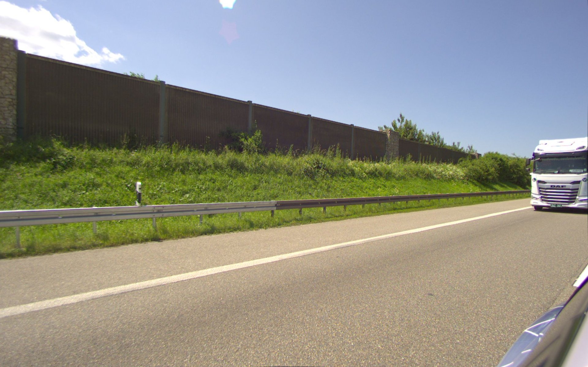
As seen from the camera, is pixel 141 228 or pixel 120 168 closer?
pixel 141 228

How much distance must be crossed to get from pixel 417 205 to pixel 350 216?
243 inches

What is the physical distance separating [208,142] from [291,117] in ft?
20.5

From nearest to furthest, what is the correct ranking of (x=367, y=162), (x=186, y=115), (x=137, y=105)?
(x=137, y=105) < (x=186, y=115) < (x=367, y=162)

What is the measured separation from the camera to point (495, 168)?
1408 inches

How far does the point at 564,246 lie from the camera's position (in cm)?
709

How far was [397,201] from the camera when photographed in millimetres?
16417

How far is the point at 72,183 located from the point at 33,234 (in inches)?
149

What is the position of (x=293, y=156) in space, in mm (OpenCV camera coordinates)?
(215, -1371, 18404)

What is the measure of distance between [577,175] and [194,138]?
1946 centimetres

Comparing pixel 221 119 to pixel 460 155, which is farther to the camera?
pixel 460 155

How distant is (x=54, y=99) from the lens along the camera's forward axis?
11679 mm

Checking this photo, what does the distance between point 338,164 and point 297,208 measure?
886 cm

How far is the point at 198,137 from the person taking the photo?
1558 cm

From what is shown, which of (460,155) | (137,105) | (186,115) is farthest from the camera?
(460,155)

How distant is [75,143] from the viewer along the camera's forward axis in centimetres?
1163

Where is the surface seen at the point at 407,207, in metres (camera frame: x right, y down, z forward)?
(6.00, 1.35, 15.50)

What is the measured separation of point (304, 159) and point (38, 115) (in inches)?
484

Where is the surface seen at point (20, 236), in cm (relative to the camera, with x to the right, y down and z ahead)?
(-564, 115, 636)

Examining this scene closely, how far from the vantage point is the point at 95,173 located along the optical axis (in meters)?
10.6

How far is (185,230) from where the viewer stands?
26.4 ft

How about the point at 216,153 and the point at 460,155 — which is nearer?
the point at 216,153

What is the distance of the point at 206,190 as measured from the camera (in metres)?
12.7
